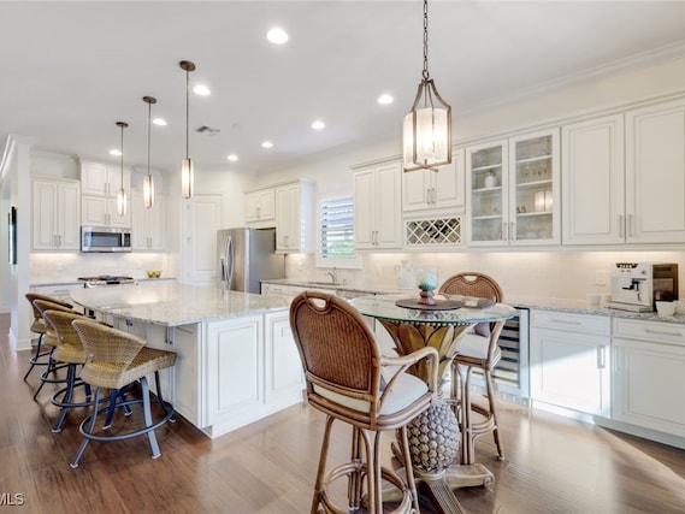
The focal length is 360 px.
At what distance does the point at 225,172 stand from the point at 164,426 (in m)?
4.66

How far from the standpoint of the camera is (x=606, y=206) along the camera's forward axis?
9.66 ft

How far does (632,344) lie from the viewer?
8.61 feet

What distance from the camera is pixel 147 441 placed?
2.45 meters

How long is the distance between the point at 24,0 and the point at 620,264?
14.6 feet

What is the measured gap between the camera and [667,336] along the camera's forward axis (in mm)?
2505

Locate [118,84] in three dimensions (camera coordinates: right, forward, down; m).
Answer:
(-2.02, 3.15, -1.55)

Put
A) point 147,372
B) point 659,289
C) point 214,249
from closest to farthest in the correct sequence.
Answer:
point 147,372 < point 659,289 < point 214,249

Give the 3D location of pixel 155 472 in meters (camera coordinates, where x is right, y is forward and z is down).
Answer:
(-1.12, 2.10, 1.29)

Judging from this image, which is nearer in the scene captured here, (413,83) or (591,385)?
(591,385)

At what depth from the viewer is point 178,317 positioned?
228 cm

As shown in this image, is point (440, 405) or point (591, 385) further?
point (591, 385)

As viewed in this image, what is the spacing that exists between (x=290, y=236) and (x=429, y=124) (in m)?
3.90

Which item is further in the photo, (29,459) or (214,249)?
(214,249)

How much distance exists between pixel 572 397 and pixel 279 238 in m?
4.23

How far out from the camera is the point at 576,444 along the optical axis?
2.55m

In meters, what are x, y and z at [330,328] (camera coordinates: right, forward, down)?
(-0.05, 1.39, 0.27)

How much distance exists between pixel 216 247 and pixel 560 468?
557 centimetres

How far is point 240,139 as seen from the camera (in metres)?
4.77

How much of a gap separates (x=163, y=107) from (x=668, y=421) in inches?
197

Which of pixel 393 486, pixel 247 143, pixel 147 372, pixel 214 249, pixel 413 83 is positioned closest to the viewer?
pixel 393 486

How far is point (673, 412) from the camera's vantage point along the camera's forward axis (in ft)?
8.16

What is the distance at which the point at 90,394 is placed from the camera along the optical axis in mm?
3169
